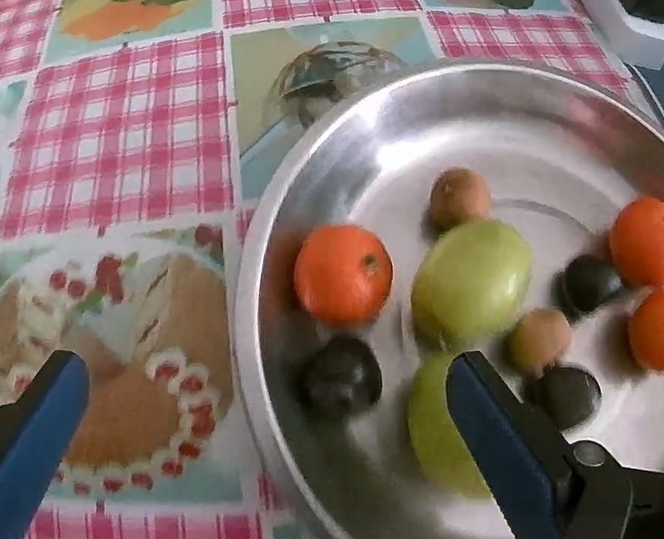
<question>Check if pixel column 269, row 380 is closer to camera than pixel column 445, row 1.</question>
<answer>yes</answer>
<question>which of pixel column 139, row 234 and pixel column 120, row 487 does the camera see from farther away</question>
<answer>pixel column 139, row 234</answer>
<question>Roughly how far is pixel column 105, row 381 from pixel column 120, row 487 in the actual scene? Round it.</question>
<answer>4 centimetres</answer>
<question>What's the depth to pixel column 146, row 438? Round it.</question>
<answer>16 centimetres</answer>
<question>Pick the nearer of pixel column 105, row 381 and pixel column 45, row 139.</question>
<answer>pixel column 105, row 381</answer>
